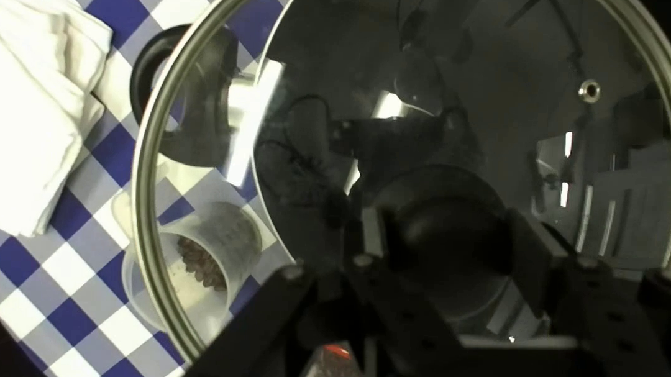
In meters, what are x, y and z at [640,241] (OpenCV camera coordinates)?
(0.142, 0.025, 0.205)

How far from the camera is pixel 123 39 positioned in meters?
0.379

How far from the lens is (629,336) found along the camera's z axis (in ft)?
0.288

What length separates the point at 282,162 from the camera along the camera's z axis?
205 mm

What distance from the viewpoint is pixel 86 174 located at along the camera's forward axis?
42.2 centimetres

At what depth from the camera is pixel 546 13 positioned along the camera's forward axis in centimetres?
18.8

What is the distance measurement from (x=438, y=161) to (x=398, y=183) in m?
0.038

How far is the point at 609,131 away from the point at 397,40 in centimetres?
10.2

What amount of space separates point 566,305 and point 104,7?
0.398 meters

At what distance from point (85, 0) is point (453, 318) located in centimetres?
38.2

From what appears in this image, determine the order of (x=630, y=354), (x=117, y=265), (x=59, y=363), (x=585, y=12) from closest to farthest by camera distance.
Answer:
1. (x=630, y=354)
2. (x=585, y=12)
3. (x=117, y=265)
4. (x=59, y=363)

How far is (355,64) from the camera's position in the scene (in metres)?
0.194

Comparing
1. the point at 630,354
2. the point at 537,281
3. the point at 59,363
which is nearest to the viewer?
the point at 630,354

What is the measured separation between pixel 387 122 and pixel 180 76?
91mm

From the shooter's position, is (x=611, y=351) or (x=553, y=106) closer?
(x=611, y=351)

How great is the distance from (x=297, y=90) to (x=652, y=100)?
0.155 metres

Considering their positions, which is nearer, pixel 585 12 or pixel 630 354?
pixel 630 354

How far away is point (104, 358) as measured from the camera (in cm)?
47.8

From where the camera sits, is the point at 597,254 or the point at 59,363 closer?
the point at 597,254

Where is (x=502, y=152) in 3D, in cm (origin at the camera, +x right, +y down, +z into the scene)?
(7.4, -1.6, 19.9)

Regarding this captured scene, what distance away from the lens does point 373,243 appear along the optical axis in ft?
0.453

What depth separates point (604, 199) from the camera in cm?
20.2

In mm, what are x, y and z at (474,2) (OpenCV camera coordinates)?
(58, -78, 187)
